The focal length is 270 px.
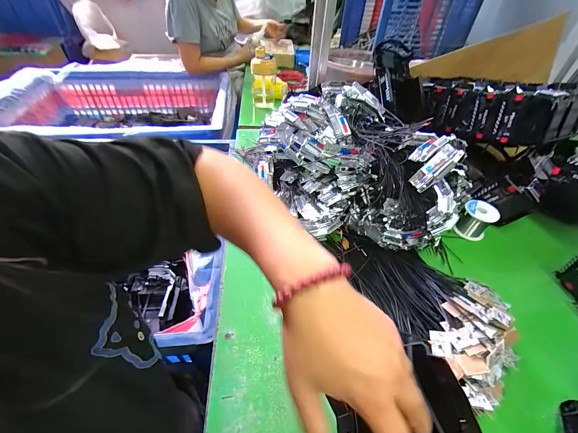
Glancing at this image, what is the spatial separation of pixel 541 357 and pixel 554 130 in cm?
44.5

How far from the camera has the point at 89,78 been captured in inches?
54.85

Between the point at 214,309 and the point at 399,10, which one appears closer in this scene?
the point at 214,309

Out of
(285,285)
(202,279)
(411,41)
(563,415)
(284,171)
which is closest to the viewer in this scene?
(285,285)

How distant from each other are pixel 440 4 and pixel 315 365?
1382 millimetres

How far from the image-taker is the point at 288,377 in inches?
7.48

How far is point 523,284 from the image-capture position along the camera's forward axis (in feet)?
1.709

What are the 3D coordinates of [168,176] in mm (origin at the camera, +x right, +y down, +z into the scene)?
(-107, -35, 243)

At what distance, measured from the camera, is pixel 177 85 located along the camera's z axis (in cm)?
138.6

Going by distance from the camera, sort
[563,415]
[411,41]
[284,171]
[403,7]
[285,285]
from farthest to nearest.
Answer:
[411,41] → [403,7] → [284,171] → [563,415] → [285,285]

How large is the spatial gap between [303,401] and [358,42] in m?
1.644

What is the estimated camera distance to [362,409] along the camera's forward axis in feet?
0.580

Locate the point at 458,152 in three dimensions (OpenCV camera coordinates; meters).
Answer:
(0.296, -0.113, 0.477)

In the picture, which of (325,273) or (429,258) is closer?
(325,273)

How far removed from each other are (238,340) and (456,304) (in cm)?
33.9

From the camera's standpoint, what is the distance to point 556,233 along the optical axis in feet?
2.023

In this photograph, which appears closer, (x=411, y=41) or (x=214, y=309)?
(x=214, y=309)

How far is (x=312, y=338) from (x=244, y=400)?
0.242 metres

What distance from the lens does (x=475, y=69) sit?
0.818 metres

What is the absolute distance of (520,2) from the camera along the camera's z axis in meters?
1.307

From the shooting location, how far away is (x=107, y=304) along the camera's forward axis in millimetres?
200

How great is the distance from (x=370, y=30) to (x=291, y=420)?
163.7 centimetres

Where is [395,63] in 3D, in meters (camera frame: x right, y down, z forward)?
(0.300, -0.432, 0.769)
